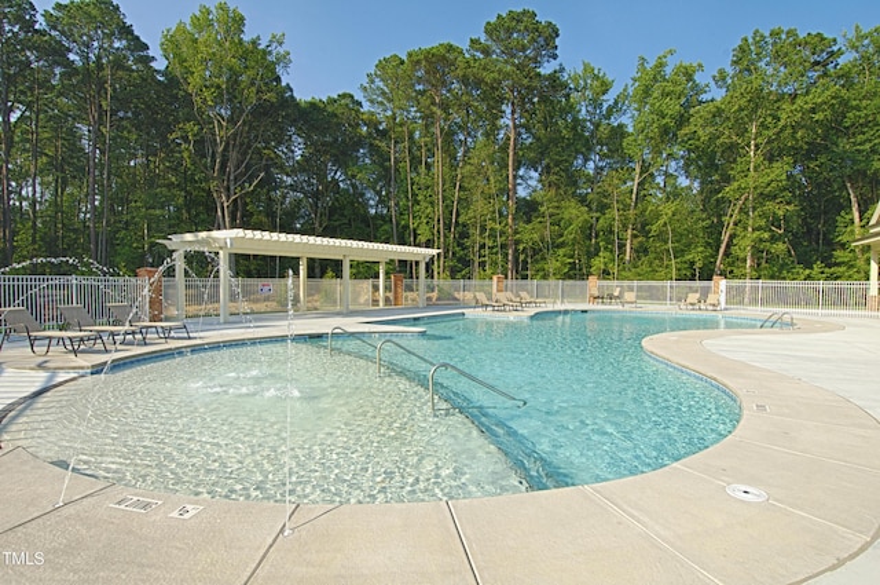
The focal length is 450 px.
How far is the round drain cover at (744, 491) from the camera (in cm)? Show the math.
Opposite edges: (725, 487), (767, 499)
Actual size ≈ 28.0 cm
Size in pixels = √((767 - 725)² + (499 - 487)²) = 44 px
Distance = focal length · actual size / size in pixels = 450 · 28.0 / 44 = 286.4 cm
